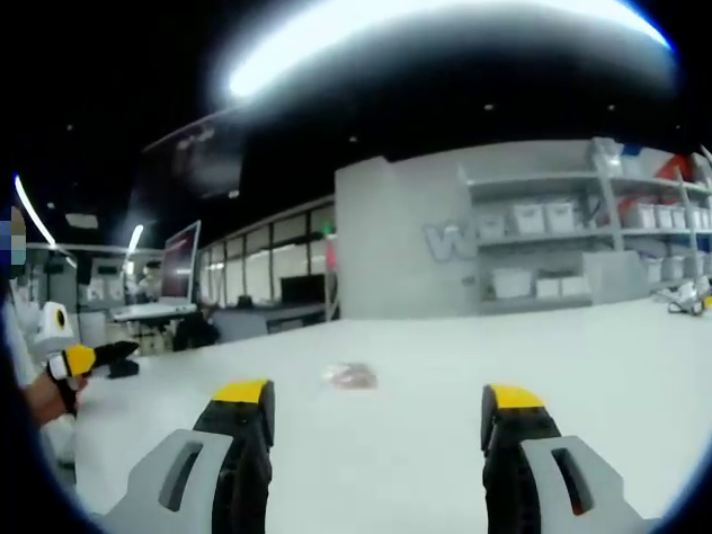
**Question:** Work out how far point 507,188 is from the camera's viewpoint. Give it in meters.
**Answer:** about 1.97 m

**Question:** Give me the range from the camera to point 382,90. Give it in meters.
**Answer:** about 1.90 m

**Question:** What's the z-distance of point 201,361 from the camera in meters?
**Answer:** about 0.48 m

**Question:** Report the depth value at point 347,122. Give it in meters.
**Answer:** about 2.40 m

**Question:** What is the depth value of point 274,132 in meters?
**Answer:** about 2.45 m

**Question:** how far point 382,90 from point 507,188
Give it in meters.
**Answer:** about 1.60 m

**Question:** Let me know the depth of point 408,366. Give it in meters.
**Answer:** about 0.44 m

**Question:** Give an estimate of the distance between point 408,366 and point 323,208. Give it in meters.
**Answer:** about 3.82 m

